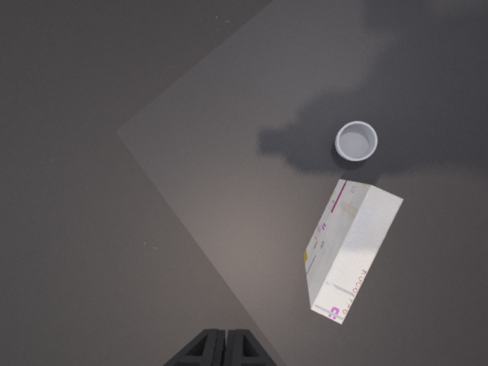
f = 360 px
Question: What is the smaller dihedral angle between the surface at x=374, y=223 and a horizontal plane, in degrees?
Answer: 0

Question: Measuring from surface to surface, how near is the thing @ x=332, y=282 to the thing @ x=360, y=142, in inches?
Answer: 0.7

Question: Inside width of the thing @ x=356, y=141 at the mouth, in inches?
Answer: 1.1

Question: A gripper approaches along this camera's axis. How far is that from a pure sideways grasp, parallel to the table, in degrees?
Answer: 82

